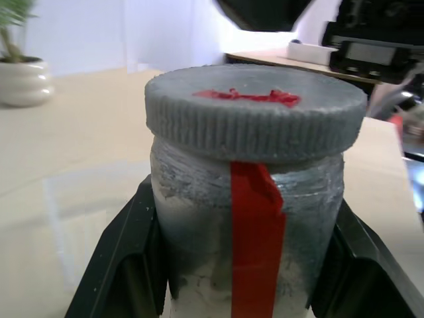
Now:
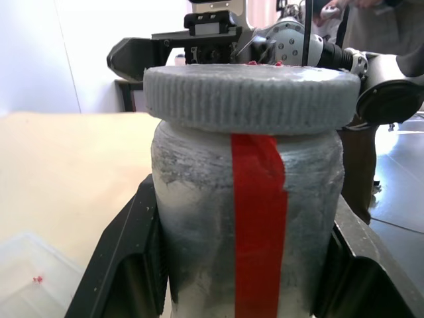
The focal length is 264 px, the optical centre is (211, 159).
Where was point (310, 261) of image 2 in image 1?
on the gripper
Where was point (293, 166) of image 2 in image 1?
moved
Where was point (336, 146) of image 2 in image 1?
on the gripper
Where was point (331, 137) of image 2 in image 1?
on the gripper
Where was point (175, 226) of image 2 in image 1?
on the gripper
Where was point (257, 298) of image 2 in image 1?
on the gripper
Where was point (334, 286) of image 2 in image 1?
on the gripper
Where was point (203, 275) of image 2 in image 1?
on the gripper
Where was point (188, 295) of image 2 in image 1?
on the gripper
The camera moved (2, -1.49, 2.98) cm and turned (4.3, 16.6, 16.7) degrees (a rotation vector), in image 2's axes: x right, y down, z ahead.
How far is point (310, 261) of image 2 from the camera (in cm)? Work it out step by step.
In image 1: it moves with the camera, so can't triangulate
Depth by eye ≈ 6.2 cm
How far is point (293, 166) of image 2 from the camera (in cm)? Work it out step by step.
In image 1: it moved, so can't triangulate
Depth by eye ≈ 5.7 cm
